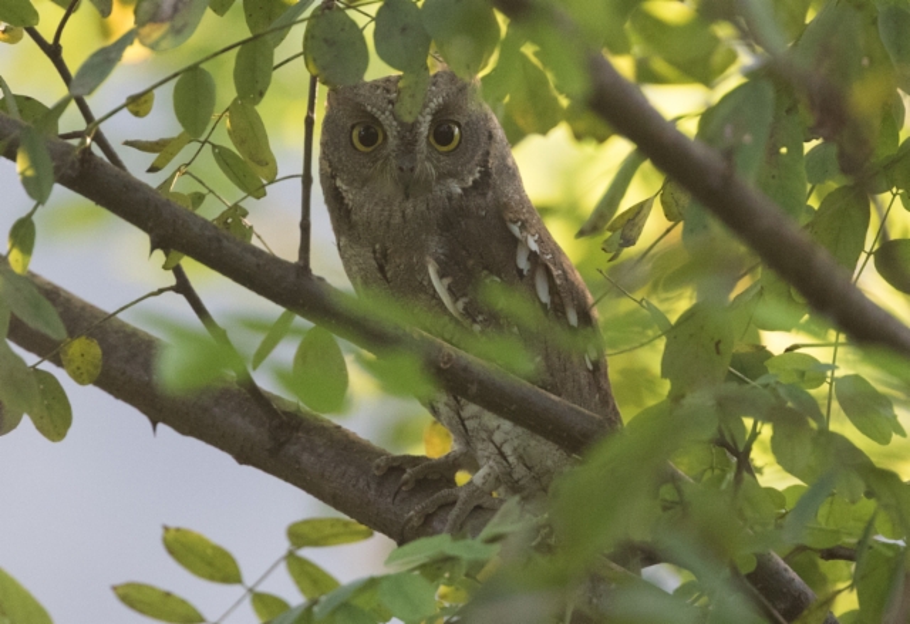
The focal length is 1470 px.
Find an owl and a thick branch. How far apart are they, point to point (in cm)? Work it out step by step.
Owl: at (461, 272), depth ≈ 56.3 cm
Thick branch: at (248, 424), depth ≈ 53.8 cm
Difference across the image ≈ 9.6 cm
Depth difference = 56.3 - 53.8 = 2.5 cm
Straight-line distance = √(difference across the image² + depth difference²) = √(9.6² + 2.5²) = 9.9 cm
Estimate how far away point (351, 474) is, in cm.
53.3
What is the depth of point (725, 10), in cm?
30.2
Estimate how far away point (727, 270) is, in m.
0.314
